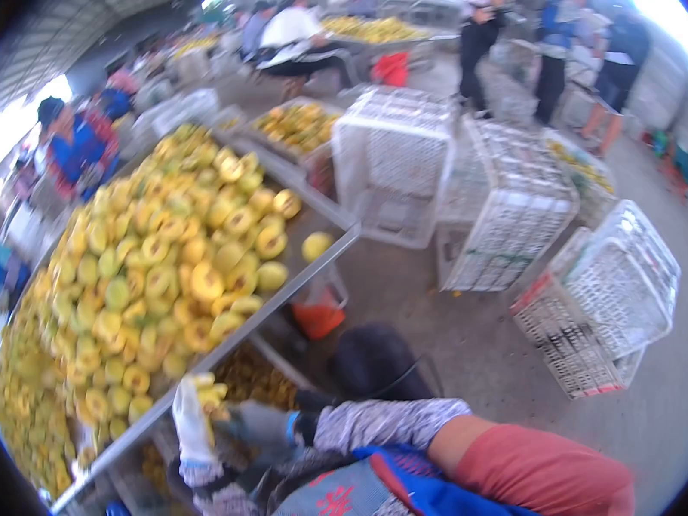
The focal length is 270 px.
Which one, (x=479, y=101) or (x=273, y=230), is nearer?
(x=273, y=230)

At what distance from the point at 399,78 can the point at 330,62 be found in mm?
523

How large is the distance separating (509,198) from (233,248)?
2.009ft

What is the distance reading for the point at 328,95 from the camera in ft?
5.607

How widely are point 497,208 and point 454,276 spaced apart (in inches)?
12.23

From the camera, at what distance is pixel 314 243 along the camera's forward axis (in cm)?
54.7

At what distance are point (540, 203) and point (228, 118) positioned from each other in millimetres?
1454

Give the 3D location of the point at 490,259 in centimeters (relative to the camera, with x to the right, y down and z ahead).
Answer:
(42.3, 0.6, 68.6)

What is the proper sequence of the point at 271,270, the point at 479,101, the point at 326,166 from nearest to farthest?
1. the point at 271,270
2. the point at 326,166
3. the point at 479,101

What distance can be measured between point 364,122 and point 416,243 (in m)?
0.512

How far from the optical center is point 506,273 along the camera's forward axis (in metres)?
0.736

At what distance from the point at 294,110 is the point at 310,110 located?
75 millimetres

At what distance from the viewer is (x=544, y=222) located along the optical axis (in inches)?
20.88

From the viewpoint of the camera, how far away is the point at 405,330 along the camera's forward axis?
0.850m

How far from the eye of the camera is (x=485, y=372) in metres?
0.709

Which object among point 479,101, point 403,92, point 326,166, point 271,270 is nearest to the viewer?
point 271,270

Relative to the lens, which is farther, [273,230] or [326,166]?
[326,166]

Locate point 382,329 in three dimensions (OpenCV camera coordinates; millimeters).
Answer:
(64, 121, 431)

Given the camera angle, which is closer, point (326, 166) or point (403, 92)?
point (403, 92)

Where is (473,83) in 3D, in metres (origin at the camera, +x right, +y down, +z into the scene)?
(0.792, -1.072, 1.223)

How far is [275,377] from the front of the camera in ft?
2.185

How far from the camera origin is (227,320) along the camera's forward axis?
433mm

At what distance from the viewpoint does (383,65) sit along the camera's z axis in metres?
1.521
